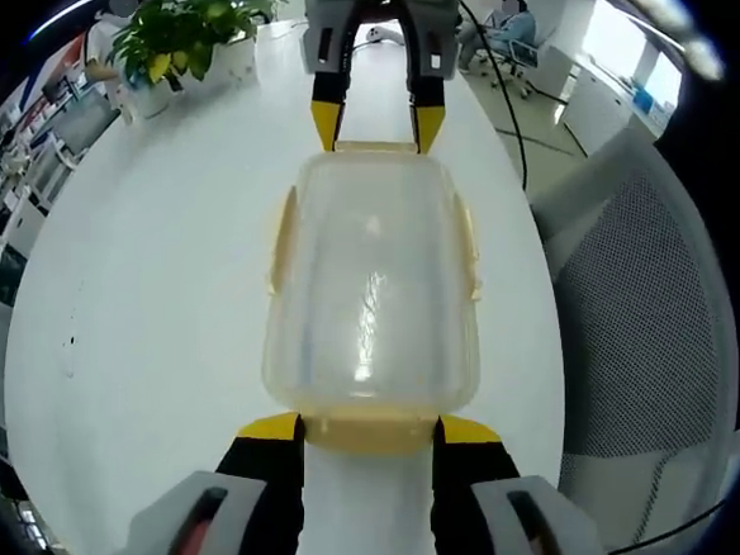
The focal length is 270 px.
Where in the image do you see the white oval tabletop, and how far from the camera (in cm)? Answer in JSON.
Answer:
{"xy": [147, 270], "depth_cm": 23.4}

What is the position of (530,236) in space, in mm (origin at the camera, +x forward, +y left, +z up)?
(254, -174, 47)

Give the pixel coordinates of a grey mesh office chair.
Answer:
(629, 308)

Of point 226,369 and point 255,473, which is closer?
point 255,473

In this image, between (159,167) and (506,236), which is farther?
(159,167)

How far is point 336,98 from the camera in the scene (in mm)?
152

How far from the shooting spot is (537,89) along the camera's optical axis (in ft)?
7.199

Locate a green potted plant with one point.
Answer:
(185, 36)

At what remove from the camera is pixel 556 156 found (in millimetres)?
1575

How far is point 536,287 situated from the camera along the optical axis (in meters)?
0.228

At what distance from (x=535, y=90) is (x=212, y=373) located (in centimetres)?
375.9

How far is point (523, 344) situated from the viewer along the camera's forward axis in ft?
0.666

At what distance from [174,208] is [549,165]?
6.921 feet

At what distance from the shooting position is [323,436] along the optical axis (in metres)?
0.104

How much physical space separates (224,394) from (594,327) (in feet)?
1.173

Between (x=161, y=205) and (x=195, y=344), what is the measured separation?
0.220 meters

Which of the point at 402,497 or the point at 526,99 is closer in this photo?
the point at 402,497

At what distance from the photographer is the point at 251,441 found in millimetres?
75

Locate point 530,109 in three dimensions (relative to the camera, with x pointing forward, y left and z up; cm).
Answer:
(189.3, -155.1, 166.9)

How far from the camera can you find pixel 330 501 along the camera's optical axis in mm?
148
